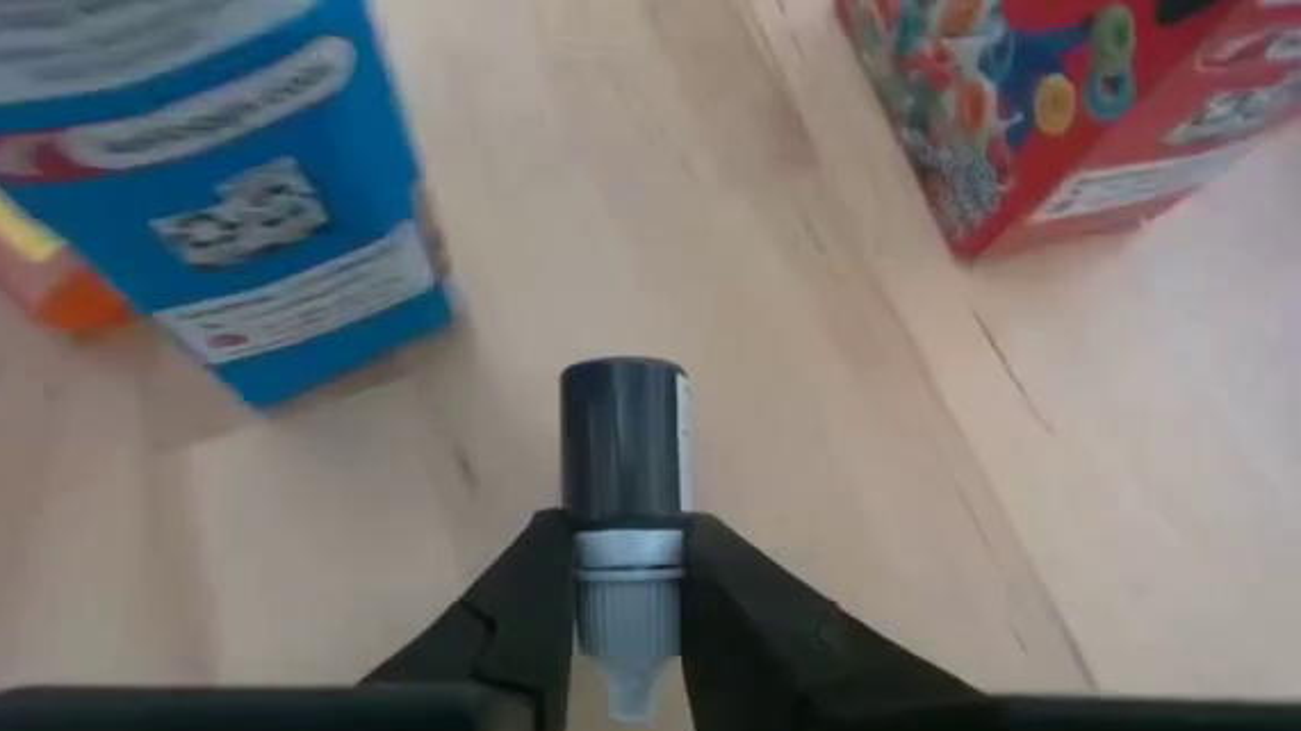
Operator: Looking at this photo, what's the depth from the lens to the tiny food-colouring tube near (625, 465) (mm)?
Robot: Roughly 96 millimetres
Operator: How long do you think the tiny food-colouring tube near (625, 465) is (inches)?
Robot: Roughly 2 inches
